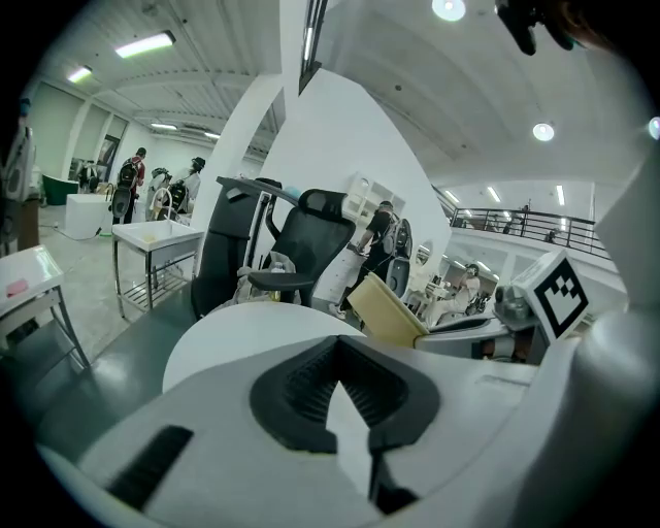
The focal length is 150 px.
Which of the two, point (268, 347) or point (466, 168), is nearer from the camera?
point (268, 347)

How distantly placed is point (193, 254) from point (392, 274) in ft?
6.869

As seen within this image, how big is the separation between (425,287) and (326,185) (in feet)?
8.541

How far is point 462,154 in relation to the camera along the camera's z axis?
403.0 cm

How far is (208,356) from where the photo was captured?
20.3 cm

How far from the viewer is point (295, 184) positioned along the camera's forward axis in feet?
7.134

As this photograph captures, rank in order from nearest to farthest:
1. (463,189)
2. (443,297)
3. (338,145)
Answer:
(338,145) < (443,297) < (463,189)

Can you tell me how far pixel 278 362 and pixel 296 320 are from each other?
1.276ft

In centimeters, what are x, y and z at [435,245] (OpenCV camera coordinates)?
(225.5, -34.0, 308.6)

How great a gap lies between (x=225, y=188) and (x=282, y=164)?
1.524m

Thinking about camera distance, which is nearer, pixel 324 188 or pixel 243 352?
pixel 243 352

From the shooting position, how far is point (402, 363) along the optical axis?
0.063 meters

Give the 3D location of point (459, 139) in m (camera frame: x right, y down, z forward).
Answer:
(4.214, -4.090, 3.553)

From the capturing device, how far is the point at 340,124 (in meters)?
2.064

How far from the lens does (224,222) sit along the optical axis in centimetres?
91.5

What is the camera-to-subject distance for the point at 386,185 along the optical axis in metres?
2.467

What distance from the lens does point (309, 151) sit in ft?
6.870

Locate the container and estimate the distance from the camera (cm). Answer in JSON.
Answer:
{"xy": [383, 311], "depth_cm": 19.8}
